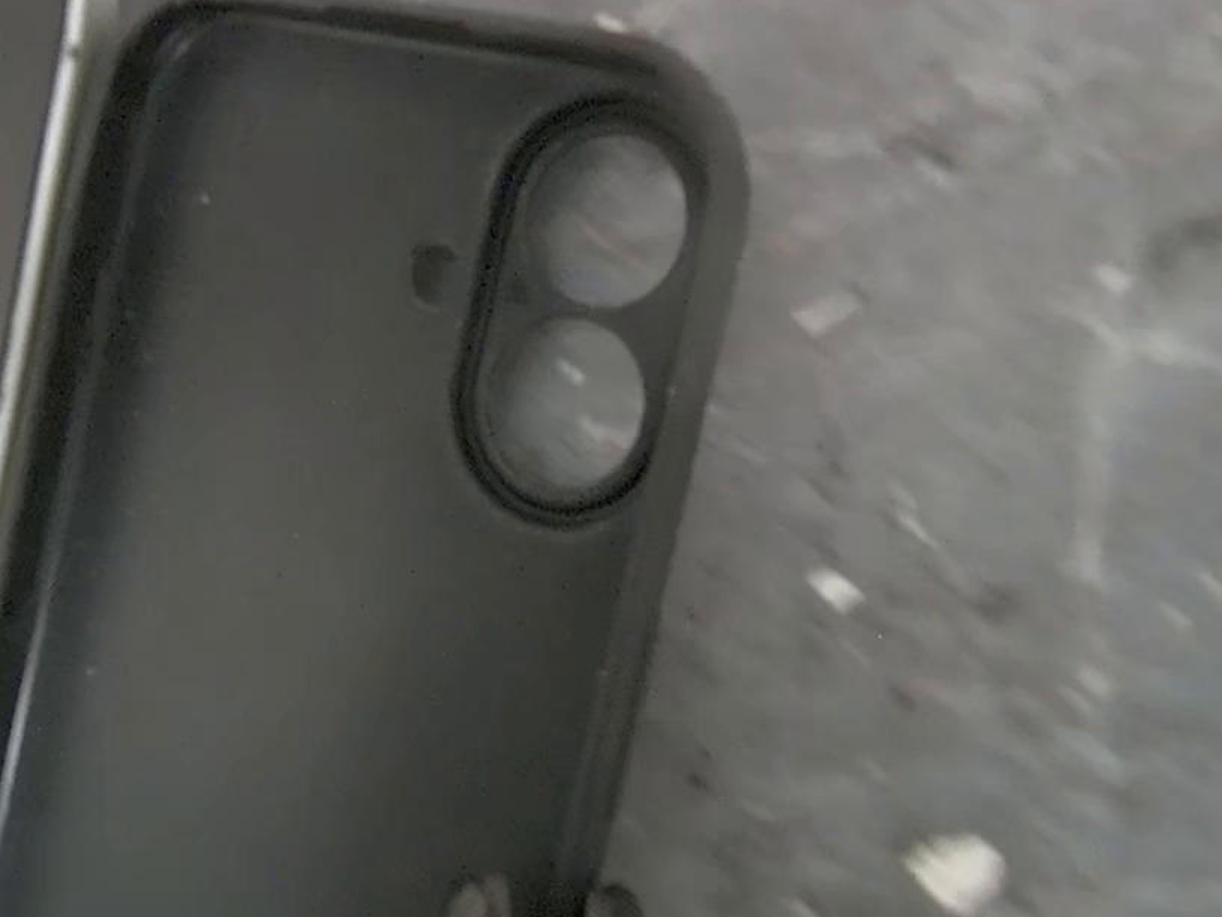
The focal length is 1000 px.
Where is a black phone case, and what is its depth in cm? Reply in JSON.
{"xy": [323, 648], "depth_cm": 11.0}
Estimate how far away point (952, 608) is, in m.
0.10
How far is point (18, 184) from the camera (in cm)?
11.7
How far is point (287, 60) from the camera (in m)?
0.11
